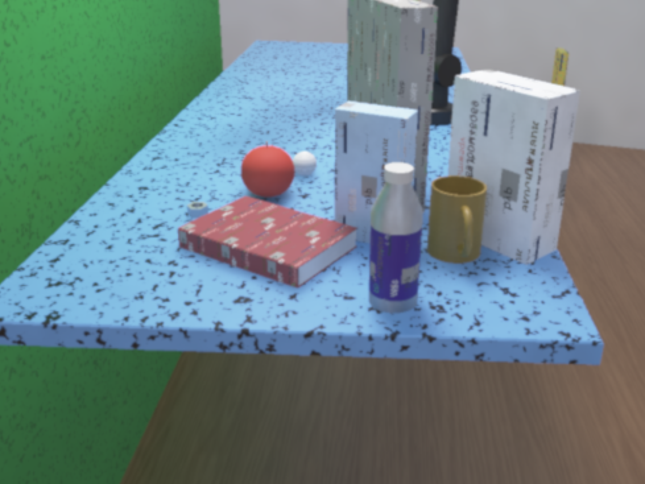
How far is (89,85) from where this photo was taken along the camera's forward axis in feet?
4.25

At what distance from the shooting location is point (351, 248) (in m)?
0.89

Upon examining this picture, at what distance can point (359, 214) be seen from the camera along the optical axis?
2.929 feet

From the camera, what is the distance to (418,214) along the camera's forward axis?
712mm

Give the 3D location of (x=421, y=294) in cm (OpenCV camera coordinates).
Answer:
(11.4, 6.1, 78.7)

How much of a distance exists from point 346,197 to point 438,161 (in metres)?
0.36

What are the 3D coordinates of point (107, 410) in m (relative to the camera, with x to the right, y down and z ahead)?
(-0.439, 0.345, 1.473)

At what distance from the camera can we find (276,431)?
1697 mm

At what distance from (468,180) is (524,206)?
0.272ft

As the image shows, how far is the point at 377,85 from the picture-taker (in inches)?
37.88

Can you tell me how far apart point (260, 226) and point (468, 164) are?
0.924 ft

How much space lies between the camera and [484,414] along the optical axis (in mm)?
1731

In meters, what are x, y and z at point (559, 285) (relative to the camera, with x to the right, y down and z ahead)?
(0.284, 0.053, 0.802)

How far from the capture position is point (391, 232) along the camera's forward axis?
2.330 ft

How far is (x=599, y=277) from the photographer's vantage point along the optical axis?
235.1 centimetres

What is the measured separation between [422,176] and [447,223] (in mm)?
153

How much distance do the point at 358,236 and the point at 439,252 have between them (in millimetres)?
115

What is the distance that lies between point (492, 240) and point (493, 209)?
0.04 meters
